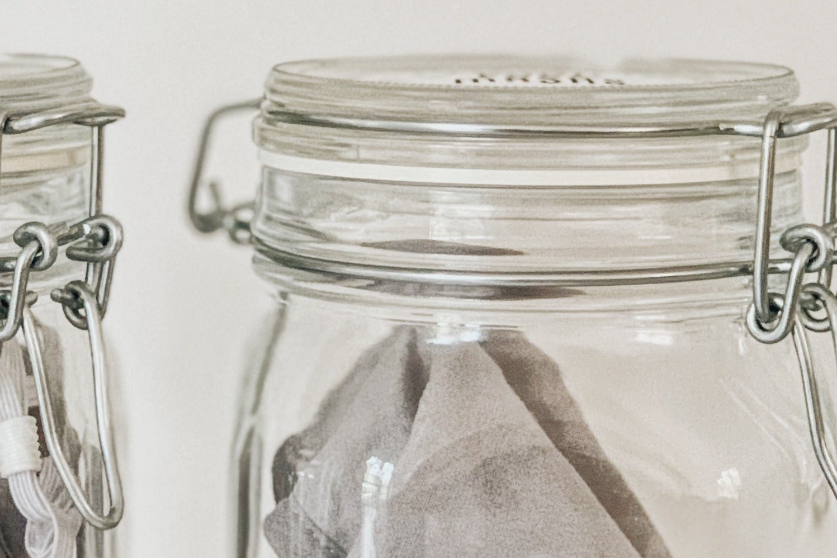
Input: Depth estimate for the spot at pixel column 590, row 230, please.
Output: The estimated depth of the spot at pixel column 590, row 230 from the camera is 0.53 m.
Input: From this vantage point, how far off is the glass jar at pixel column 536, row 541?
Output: The distance from the camera to the glass jar at pixel column 536, row 541 is 0.52 m.
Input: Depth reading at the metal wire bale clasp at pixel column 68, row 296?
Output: As far as I can tell, the metal wire bale clasp at pixel column 68, row 296 is 0.55 m from the camera.
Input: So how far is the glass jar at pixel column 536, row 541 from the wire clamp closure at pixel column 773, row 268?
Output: The straight-line distance between the glass jar at pixel column 536, row 541 and the wire clamp closure at pixel column 773, row 268 is 0.07 m.
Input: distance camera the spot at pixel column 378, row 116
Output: The z-distance from the camera to the spot at pixel column 378, row 116 is 0.53 m.
